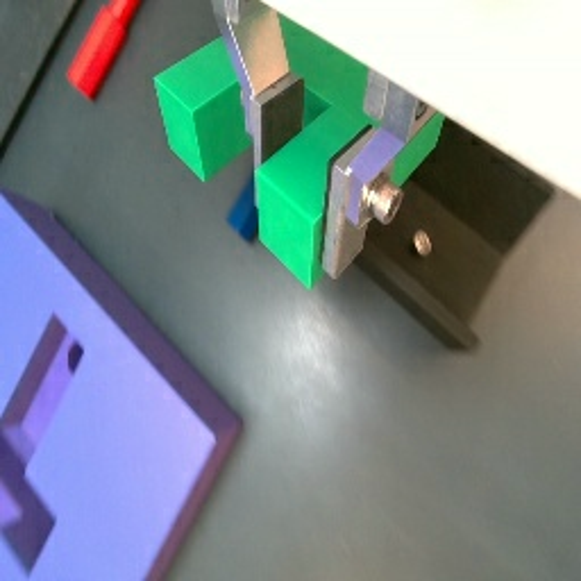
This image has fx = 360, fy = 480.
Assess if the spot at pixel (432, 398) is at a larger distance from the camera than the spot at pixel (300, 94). yes
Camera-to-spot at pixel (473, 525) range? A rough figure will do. 225 mm
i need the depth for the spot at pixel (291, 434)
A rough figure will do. 254 mm
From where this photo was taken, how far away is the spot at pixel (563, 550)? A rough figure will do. 214 mm
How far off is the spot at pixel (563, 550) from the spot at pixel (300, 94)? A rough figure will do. 250 mm
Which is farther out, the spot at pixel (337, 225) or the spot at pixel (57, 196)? the spot at pixel (57, 196)
